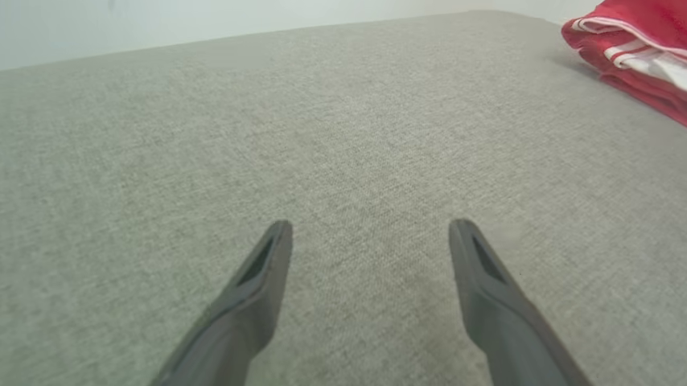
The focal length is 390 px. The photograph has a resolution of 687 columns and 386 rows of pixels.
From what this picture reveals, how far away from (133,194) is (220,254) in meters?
0.042

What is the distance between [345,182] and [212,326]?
0.292ft

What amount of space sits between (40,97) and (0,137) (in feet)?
0.115

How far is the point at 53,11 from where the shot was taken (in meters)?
0.394

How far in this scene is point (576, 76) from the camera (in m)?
0.286

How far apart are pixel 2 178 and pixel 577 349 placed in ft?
0.647

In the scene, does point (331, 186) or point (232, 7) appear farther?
point (232, 7)

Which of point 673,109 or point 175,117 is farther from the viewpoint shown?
point 673,109

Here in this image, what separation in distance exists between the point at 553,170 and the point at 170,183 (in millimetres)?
165

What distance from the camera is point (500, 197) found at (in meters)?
0.157

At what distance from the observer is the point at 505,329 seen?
7.4cm

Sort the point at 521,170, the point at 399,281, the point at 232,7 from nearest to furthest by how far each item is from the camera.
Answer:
the point at 399,281, the point at 521,170, the point at 232,7

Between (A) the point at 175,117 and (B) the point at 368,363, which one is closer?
(B) the point at 368,363

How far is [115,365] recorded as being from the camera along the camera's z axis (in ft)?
0.301

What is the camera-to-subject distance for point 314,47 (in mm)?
269

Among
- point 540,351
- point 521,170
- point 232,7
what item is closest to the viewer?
point 540,351

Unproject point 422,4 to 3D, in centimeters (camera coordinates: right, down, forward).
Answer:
(13.2, -30.9, 65.3)

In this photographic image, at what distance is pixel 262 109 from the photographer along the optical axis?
19.0 cm

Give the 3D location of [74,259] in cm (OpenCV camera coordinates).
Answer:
(-7.7, 1.9, 11.3)

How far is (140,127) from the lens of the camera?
0.555 feet

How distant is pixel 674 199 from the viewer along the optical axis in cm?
17.8

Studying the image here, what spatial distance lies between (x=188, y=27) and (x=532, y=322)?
0.504 m

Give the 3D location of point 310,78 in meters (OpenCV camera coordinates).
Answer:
(-0.018, -0.064, 0.224)
